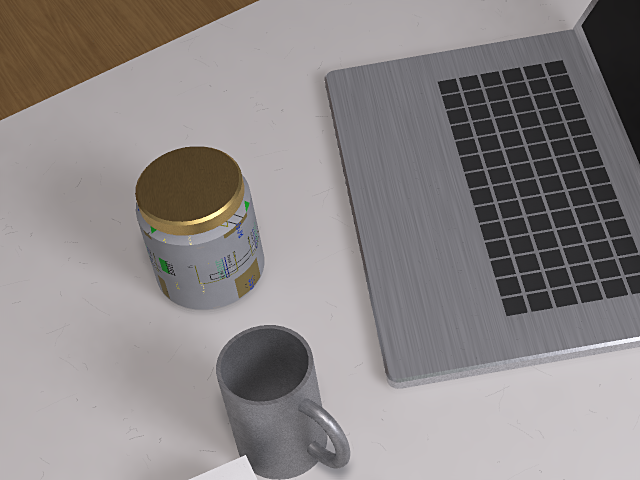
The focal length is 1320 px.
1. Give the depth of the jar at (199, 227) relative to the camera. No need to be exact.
96 cm
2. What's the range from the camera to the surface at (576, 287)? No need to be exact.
99 cm
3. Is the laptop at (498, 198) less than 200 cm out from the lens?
yes
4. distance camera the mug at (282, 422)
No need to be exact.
87 cm
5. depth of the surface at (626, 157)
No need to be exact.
107 cm
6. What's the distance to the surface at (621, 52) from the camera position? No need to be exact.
110 cm
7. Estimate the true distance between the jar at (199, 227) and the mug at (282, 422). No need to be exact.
17 cm
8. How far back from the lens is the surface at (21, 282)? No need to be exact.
107 cm
